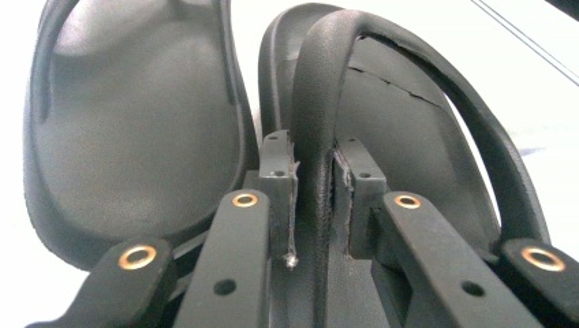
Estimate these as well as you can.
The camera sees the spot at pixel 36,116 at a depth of 0.12 metres.
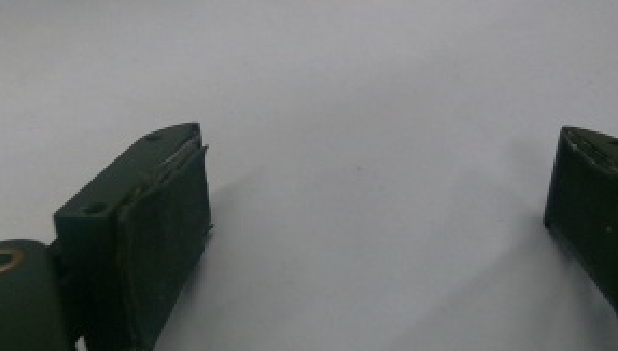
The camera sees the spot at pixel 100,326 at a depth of 0.07 metres.
